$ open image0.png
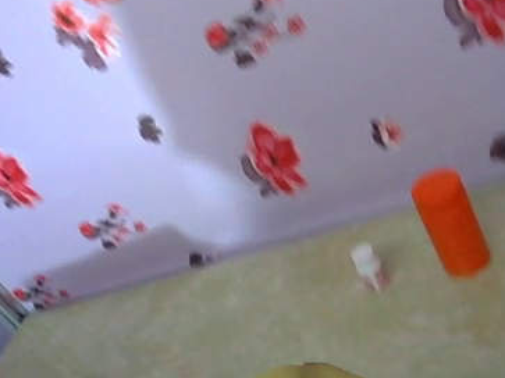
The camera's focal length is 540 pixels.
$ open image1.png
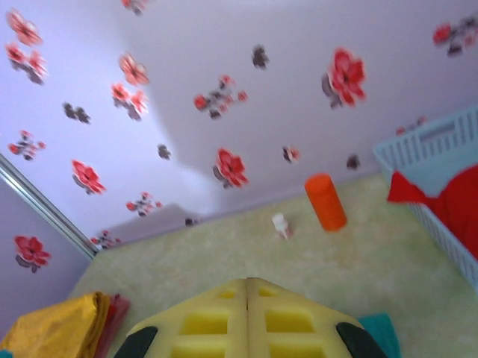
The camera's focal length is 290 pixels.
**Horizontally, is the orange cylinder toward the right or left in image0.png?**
Right.

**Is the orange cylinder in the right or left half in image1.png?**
Right.

